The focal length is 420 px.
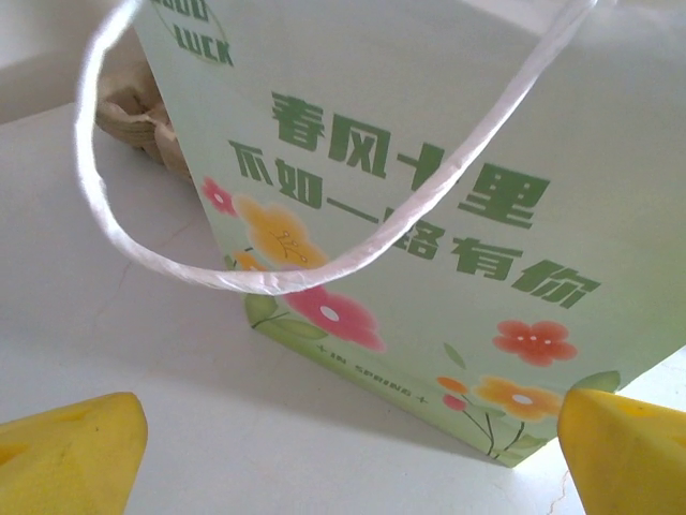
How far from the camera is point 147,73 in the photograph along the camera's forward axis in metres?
0.450

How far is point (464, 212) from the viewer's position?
0.408 ft

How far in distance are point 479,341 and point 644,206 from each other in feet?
0.296

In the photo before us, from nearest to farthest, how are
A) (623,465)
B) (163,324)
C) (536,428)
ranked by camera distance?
(623,465), (536,428), (163,324)

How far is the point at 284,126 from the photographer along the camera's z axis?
0.139 metres

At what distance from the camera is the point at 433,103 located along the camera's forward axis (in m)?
0.104

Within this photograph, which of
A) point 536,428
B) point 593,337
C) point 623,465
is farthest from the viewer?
point 536,428

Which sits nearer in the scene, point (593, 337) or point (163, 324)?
point (593, 337)

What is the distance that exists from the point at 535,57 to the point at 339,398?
256 mm

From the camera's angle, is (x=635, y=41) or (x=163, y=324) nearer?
(x=635, y=41)

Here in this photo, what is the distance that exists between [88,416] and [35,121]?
561mm

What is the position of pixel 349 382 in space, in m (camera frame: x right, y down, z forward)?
(0.004, 0.089, 0.301)

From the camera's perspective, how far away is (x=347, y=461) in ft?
0.877

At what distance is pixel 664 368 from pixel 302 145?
0.323m

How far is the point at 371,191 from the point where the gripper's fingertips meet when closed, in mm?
72

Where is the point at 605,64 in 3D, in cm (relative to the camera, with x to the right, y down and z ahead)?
(5.1, -3.7, 8.1)

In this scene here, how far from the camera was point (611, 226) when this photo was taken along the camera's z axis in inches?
4.19

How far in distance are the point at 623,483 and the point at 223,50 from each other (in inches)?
5.74

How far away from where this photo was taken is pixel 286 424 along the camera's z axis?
282mm

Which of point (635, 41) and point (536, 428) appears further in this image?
point (536, 428)

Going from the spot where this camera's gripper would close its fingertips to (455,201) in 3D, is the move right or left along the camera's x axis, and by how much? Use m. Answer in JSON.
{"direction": "right", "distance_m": 0.031}

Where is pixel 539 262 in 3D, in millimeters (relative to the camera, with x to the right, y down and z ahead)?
(59, 2, 126)

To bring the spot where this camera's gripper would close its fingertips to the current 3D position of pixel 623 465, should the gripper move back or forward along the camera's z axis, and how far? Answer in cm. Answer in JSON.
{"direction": "back", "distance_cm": 2.0}

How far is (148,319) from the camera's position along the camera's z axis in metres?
0.331

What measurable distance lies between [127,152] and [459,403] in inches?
16.76

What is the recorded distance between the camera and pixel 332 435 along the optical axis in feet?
0.911

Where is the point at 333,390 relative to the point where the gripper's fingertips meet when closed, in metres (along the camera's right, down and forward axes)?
(-0.009, 0.059, 0.204)
